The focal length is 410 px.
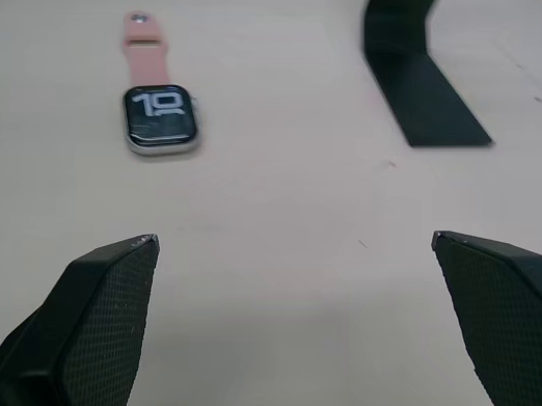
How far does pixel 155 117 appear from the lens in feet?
0.635

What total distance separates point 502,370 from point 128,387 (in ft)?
0.231

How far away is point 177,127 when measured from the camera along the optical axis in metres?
0.193

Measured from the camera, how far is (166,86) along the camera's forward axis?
207 mm

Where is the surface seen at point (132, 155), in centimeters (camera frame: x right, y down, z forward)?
(-6.5, -2.2, 19.0)

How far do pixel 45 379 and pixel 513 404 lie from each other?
0.253 feet

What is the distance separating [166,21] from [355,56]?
130 millimetres

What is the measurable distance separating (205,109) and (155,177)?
0.179 feet

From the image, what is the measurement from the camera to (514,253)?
78 millimetres

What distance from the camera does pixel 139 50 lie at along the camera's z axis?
0.791ft

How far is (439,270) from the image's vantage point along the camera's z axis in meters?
0.137

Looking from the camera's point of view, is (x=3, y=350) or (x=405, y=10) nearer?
(x=3, y=350)

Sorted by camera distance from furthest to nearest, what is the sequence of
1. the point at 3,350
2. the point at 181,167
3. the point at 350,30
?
the point at 350,30
the point at 181,167
the point at 3,350

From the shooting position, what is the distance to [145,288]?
93mm

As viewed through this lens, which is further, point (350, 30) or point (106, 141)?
point (350, 30)

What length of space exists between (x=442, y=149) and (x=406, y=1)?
116 mm

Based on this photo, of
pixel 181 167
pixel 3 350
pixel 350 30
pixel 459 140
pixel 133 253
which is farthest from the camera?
pixel 350 30

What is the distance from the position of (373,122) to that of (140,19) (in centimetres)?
16.3

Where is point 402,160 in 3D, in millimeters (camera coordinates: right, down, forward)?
(70, -23, 222)

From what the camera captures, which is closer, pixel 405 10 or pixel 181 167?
pixel 181 167

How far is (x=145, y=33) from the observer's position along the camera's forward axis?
0.252 metres

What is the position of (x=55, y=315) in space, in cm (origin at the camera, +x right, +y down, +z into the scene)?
(-3.4, 1.8, 6.2)

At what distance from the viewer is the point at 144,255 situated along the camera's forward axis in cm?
9.3
